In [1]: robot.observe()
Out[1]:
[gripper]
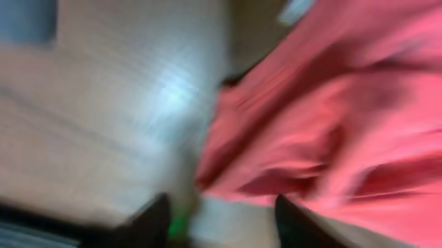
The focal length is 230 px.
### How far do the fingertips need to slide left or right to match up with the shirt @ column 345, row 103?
The left/right gap between the gripper fingers and the shirt @ column 345, row 103 measures 3.5 inches right.

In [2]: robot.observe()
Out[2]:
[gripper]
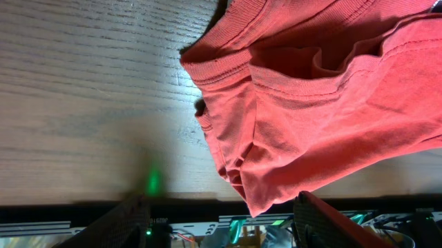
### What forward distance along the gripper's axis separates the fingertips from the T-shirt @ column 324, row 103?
The approach depth from the fingertips to the T-shirt @ column 324, row 103 is about 2.4 inches.

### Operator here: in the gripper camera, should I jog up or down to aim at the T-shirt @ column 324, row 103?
In the wrist camera image, pointing straight at the T-shirt @ column 324, row 103 requires the gripper to move up.

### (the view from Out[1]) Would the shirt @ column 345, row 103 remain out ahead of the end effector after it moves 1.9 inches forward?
Yes

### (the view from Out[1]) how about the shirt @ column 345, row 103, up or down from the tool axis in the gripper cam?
To aim directly at the shirt @ column 345, row 103, the end effector must shift, in its own camera frame, up.

